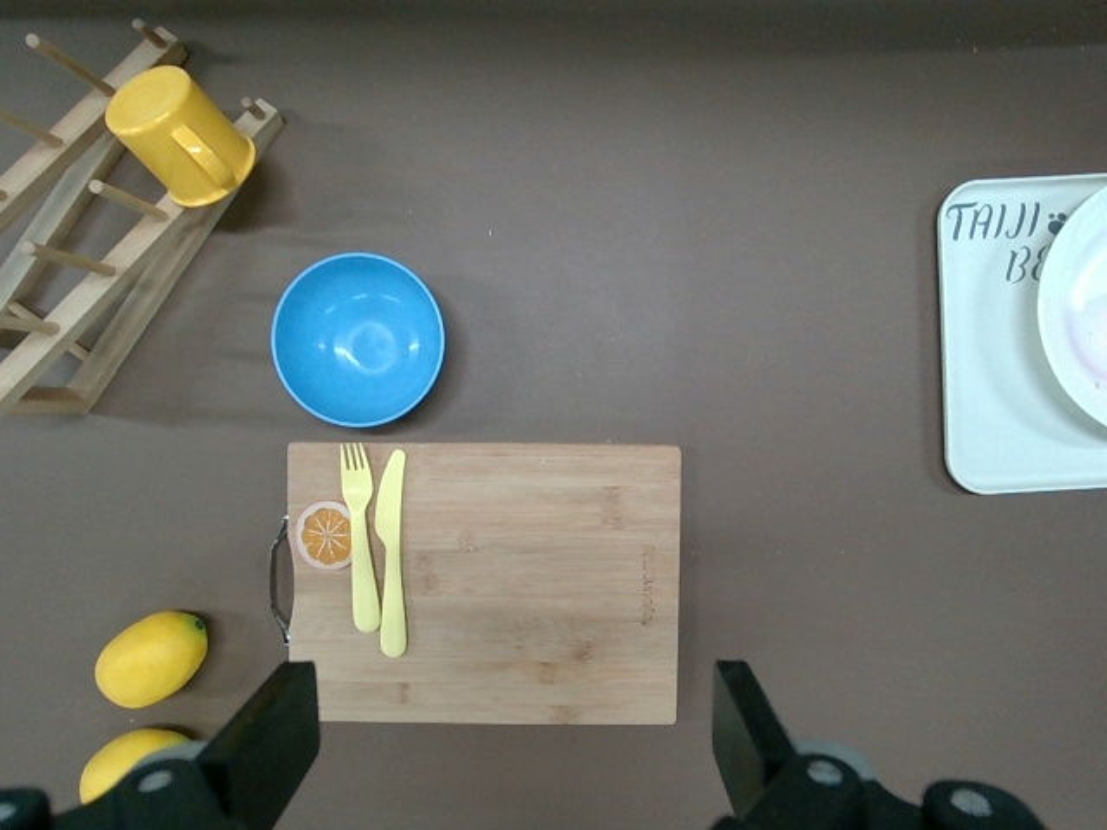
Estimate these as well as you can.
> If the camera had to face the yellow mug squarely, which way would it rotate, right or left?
left
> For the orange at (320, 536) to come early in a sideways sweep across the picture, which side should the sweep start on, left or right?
left
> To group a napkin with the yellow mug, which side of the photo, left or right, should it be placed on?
left
